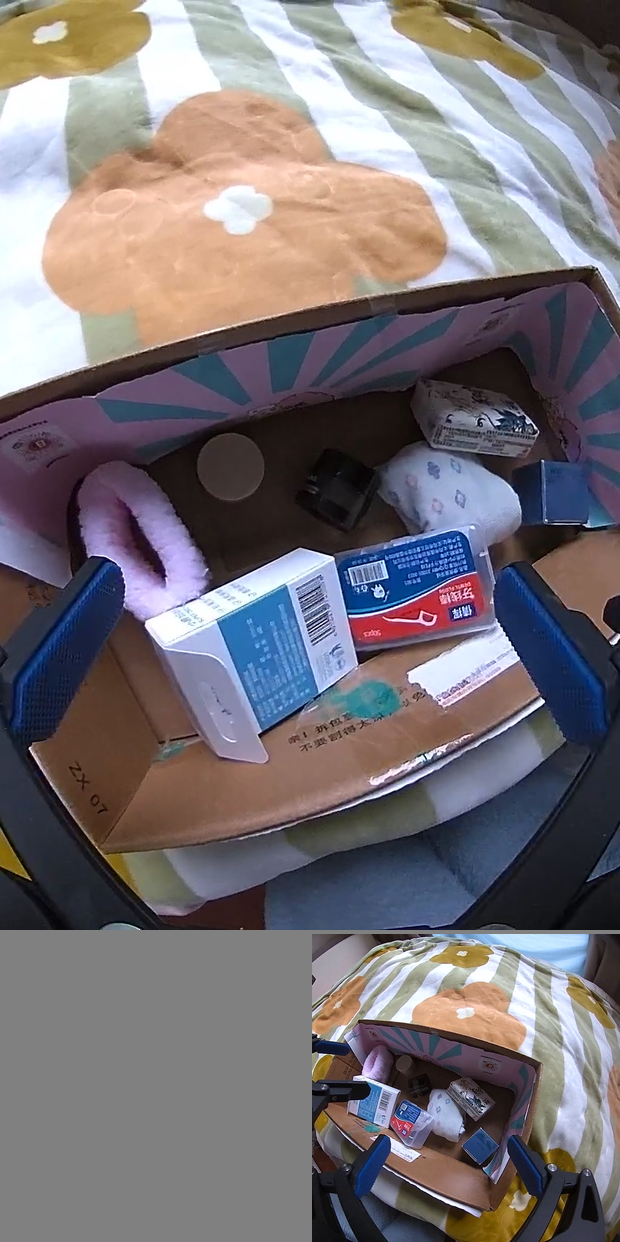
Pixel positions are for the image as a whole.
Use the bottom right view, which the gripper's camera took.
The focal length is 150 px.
Can you estimate how wide the black jar at x=418, y=1084 actually is? No need to be exact. Reply in plain English.
Answer:
Edge to edge, the black jar at x=418, y=1084 spans 4cm.
what depth is the tan round lid at x=405, y=1065 at
No need to be exact. Reply in plain English.
Answer:
The range from the camera to the tan round lid at x=405, y=1065 is 24cm.
Which one is deeper in the image, the black jar at x=418, y=1084 or the small dark blue box at x=480, y=1144? Reply in plain English.
Answer:
Between the small dark blue box at x=480, y=1144 and the black jar at x=418, y=1084, the more distant from the lens is the black jar.
Tell me the width of the patterned box at x=471, y=1097 in the real world. No need to be exact. Reply in plain English.
Answer:
In reality, the patterned box at x=471, y=1097 is 6cm wide.
